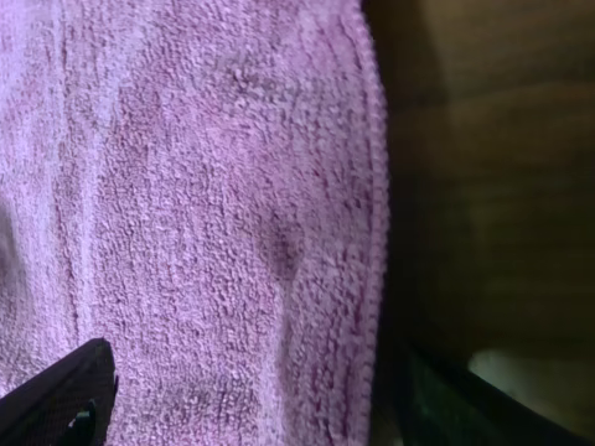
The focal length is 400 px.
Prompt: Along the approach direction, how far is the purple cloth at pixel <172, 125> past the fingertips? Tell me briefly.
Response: 71 mm forward.

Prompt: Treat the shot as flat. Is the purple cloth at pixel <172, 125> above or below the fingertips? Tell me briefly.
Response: In the shot, the purple cloth at pixel <172, 125> is above the fingertips.

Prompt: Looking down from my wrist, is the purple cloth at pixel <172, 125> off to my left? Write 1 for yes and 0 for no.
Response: 1

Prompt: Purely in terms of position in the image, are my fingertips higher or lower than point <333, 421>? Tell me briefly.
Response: The fingertips are higher in the image.

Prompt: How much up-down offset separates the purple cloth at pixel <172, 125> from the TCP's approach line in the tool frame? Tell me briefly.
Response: Estimate: 43 mm up.

